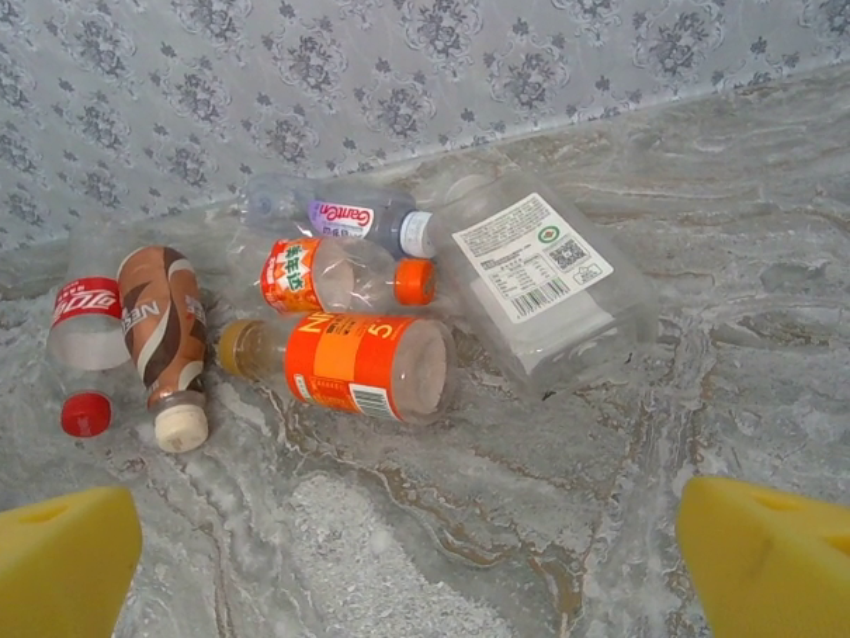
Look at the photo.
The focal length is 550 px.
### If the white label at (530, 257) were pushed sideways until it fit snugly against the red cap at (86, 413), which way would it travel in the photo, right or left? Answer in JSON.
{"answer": "left"}

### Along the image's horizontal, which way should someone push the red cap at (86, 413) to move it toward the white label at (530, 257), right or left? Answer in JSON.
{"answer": "right"}

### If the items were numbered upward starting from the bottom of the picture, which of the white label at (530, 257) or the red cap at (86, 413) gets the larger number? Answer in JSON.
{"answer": "the white label"}

